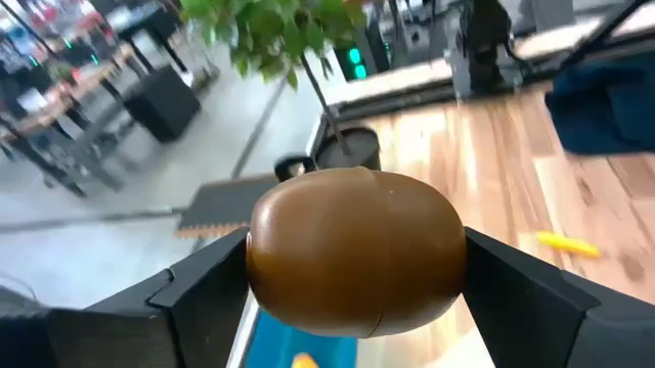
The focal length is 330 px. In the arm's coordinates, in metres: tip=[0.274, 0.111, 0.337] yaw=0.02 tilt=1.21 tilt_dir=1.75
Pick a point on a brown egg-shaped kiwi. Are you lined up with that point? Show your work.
Brown egg-shaped kiwi: pixel (355, 261)
Spot straight below the gripper: (360, 244)
Error right in the image ~ 0.006 m
Error up in the image ~ -0.022 m
Image right, in the arm's axes = (cos(yaw), sin(yaw)) = (cos(0.02), sin(0.02)) = (1.000, 0.020)
Image up, in the arm's axes = (-sin(yaw), cos(yaw)) = (-0.020, 1.000)
Move = error right * image right + error up * image up = 0.006 * (1.000, 0.020) + (-0.022) * (-0.020, 1.000) = (0.006, -0.022) m
New position = tip + move = (0.274, 0.111) + (0.006, -0.022) = (0.280, 0.089) m
Length of the move = sqrt(0.006**2 + (-0.022)**2) = 0.023 m
Lined up (within 0.02 m)? 0.023 >= 0.02, so no
